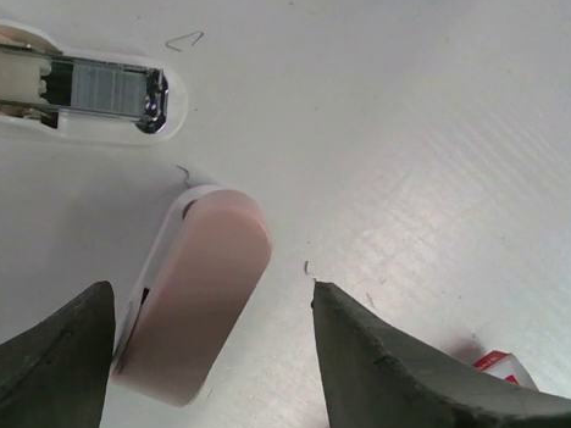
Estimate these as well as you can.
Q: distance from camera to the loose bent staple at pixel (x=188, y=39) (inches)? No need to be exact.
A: 7 inches
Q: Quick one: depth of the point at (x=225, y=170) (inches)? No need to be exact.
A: 7 inches
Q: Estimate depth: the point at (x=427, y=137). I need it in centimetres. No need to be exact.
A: 20 centimetres
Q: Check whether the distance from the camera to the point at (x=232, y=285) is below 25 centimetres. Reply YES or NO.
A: YES
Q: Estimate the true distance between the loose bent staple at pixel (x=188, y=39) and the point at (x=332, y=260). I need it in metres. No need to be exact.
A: 0.09 metres
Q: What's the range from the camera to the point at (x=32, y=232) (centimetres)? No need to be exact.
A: 15 centimetres
